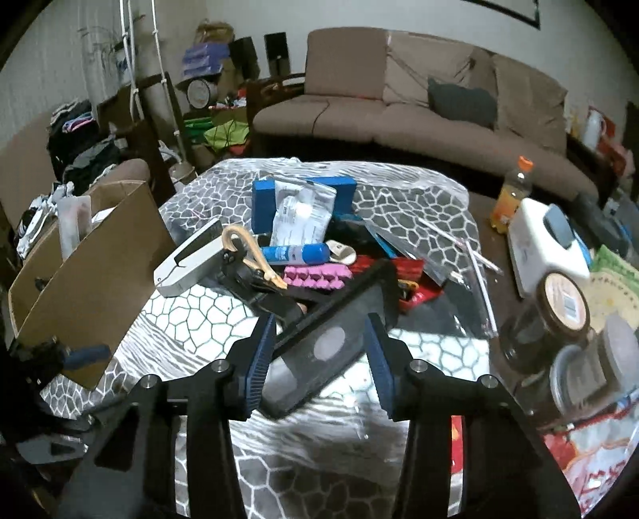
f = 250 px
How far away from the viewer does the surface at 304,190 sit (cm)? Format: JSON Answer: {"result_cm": 28.4}
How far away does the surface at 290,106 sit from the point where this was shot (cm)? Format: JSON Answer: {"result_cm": 107.7}
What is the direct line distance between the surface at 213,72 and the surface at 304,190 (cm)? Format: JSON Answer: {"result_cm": 178.8}
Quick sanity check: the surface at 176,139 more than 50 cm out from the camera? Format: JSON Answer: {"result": true}
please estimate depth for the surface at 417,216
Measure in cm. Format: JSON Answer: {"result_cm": 41.5}
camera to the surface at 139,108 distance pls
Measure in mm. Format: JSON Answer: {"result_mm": 783}
